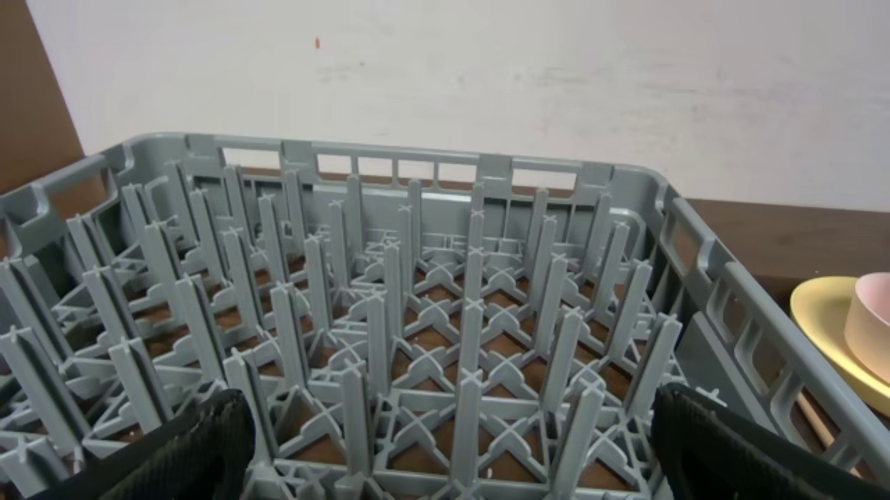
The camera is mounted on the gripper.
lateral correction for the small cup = Right
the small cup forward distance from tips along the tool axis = 19.9 cm
